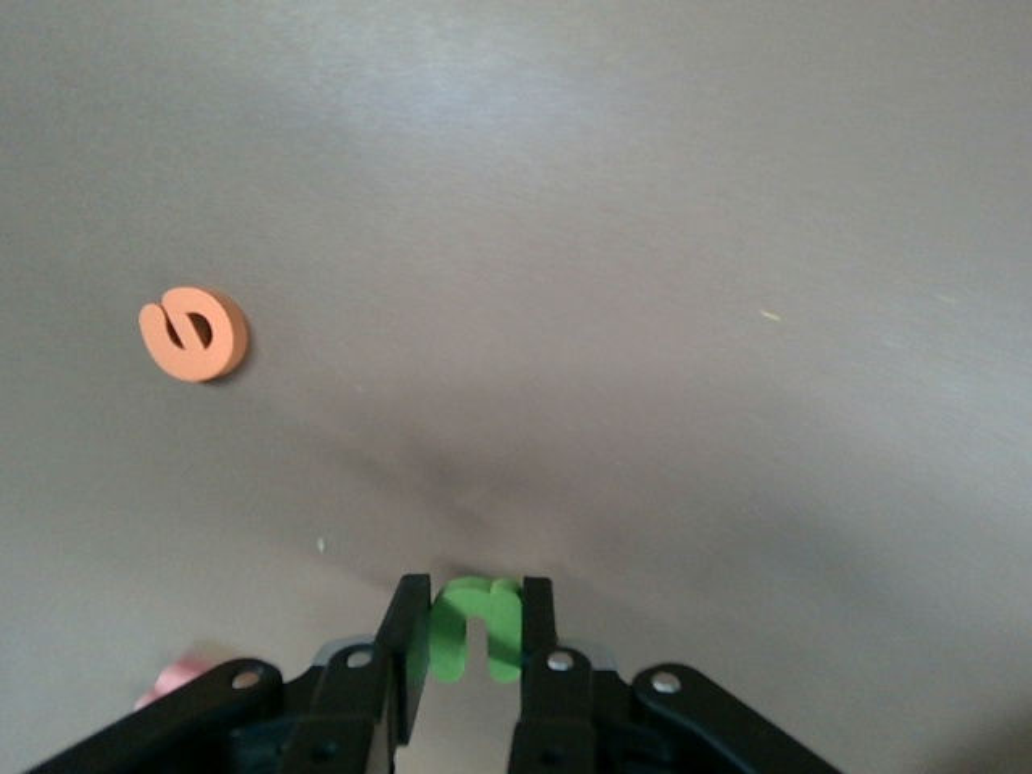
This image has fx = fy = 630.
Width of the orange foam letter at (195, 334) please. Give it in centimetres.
2.7

